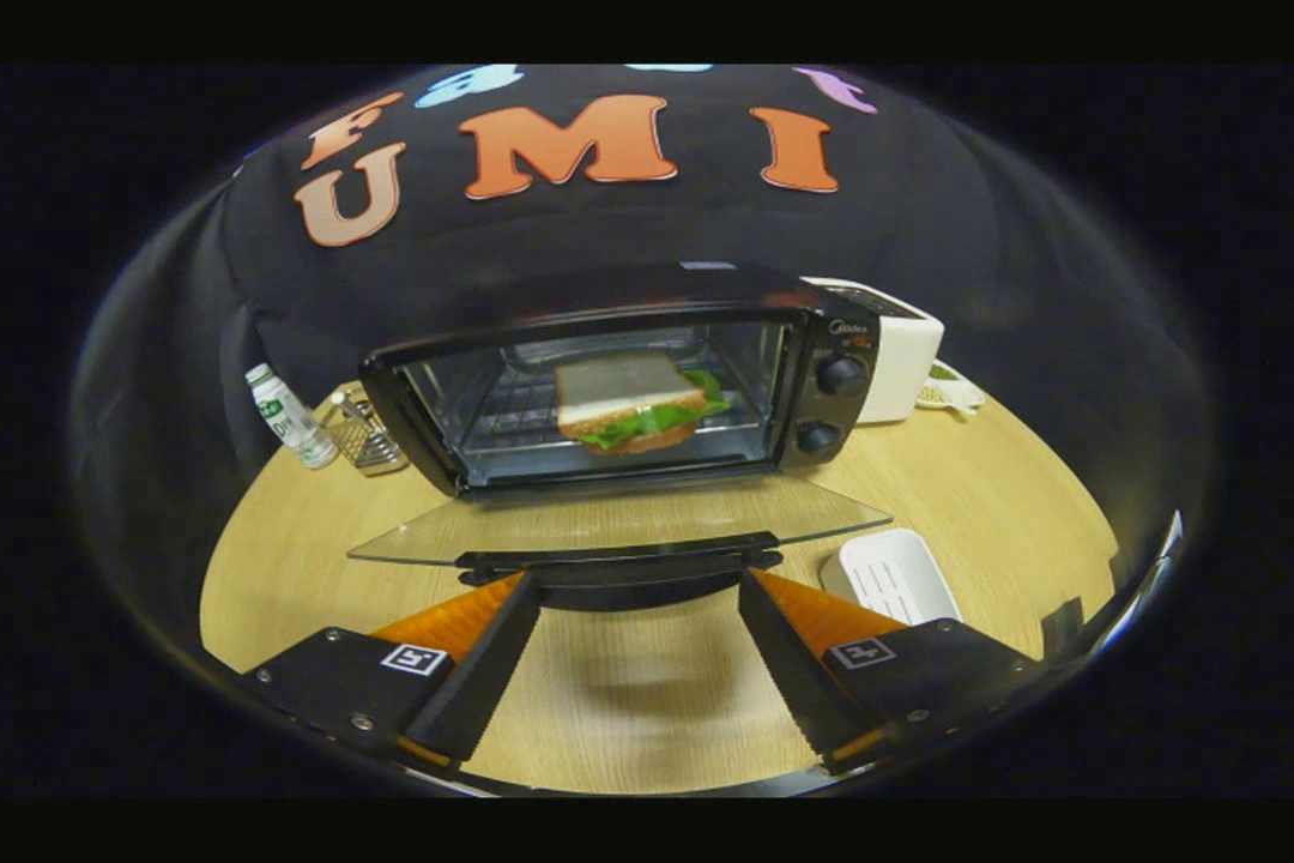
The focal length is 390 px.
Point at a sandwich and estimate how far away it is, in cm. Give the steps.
Location: (634, 403)
Opposite edges: (558, 410), (721, 392)
Apparent size = √((721 - 558)² + (410 - 392)²) = 164 px
Real size ≈ 13.2 cm
Depth = focal length × real size / apparent size = 390 × 13.2 / 164 = 31.4 cm
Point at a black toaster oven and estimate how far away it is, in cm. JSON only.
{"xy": [671, 373], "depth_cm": 33.3}
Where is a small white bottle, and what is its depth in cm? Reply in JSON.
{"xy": [309, 439], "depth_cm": 45.1}
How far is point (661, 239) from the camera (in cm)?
54.9
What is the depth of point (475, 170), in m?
0.426
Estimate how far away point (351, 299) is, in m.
0.569
